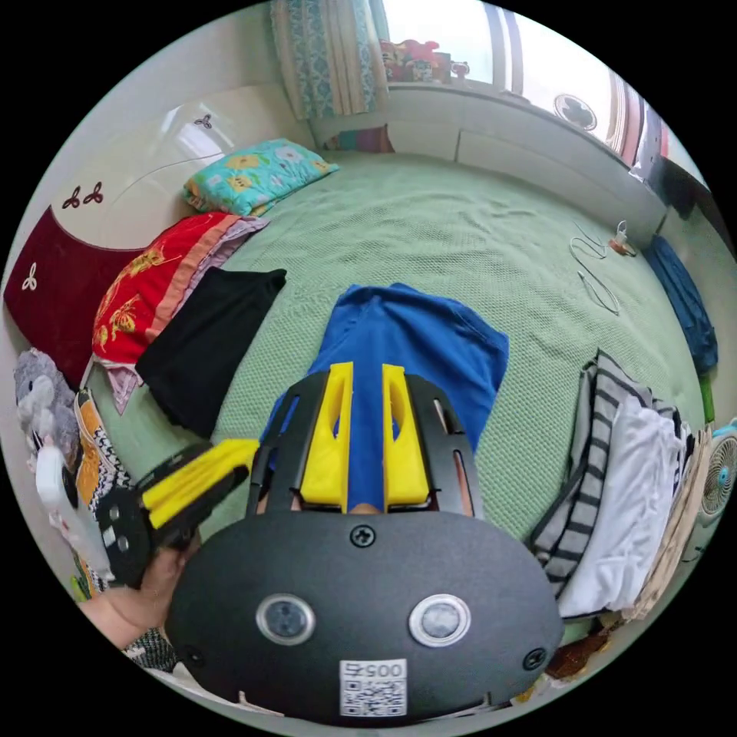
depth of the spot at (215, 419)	0.24 m
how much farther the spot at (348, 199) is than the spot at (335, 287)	0.16 m
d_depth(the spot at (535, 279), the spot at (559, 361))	0.07 m
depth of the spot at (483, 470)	0.20 m
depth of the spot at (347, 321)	0.28 m
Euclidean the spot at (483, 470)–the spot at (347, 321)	0.24 m
